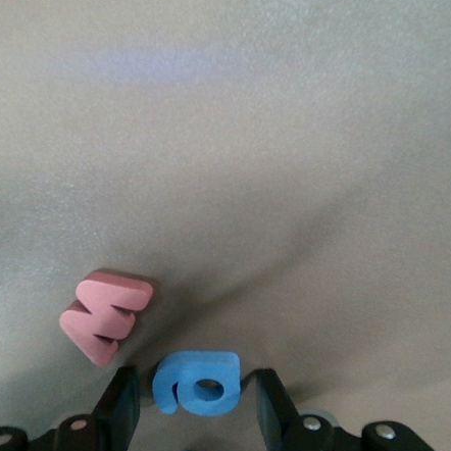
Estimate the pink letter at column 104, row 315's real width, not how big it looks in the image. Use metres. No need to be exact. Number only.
0.02

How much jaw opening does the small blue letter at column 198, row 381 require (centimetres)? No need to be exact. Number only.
3

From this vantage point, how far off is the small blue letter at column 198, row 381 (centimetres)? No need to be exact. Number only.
15

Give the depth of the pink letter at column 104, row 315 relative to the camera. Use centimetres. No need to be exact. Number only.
14

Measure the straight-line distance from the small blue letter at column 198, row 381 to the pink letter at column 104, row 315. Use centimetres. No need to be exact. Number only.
4

